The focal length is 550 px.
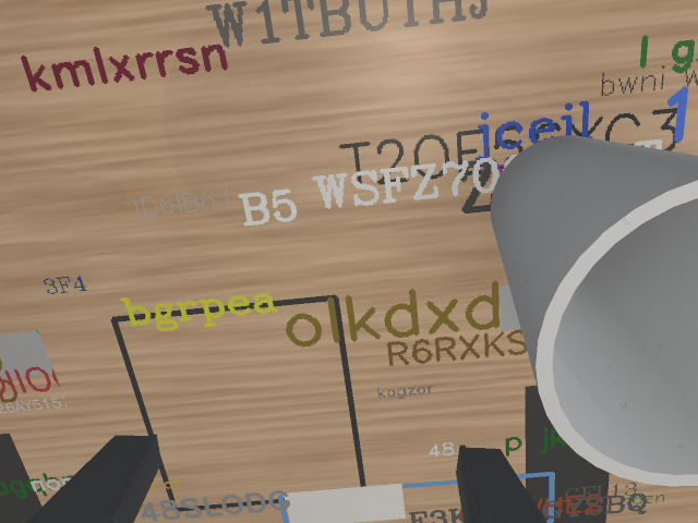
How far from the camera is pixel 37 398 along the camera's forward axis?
21.7 centimetres

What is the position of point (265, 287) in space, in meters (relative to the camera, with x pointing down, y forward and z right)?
(0.009, 0.195, -0.029)

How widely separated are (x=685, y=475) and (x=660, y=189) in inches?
2.38

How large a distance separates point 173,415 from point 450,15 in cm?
17.4

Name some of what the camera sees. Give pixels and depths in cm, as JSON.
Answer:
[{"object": "cup", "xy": [672, 305], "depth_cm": 14.5}]

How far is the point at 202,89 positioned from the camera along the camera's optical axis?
0.560ft

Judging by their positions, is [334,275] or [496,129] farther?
[334,275]

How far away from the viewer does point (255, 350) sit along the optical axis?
0.20 metres

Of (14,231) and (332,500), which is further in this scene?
(332,500)

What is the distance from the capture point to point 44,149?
18.0cm

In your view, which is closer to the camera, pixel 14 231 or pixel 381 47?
pixel 381 47

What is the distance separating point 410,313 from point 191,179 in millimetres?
87

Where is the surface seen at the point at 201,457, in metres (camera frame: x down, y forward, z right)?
(0.079, 0.225, -0.059)

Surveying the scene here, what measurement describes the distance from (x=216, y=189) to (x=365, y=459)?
4.80 inches

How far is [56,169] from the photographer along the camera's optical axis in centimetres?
18.2

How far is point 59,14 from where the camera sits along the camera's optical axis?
0.539ft

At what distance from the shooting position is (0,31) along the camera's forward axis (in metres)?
0.17

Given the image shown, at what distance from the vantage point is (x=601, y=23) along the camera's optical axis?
0.16 meters
